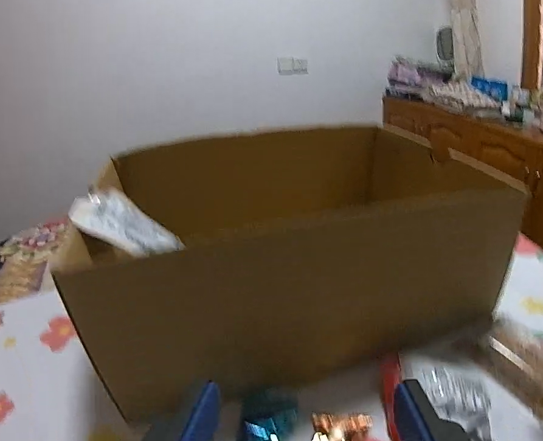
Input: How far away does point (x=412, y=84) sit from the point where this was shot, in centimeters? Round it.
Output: About 199 cm from the camera.
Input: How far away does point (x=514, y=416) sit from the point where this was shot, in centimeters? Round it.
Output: About 19 cm from the camera.
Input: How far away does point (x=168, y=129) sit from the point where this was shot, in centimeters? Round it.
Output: About 197 cm from the camera.
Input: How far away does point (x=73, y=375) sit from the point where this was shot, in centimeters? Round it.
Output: About 26 cm from the camera.
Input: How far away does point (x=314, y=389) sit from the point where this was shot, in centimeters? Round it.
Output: About 23 cm from the camera.
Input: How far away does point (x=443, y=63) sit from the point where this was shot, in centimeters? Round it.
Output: About 211 cm from the camera.
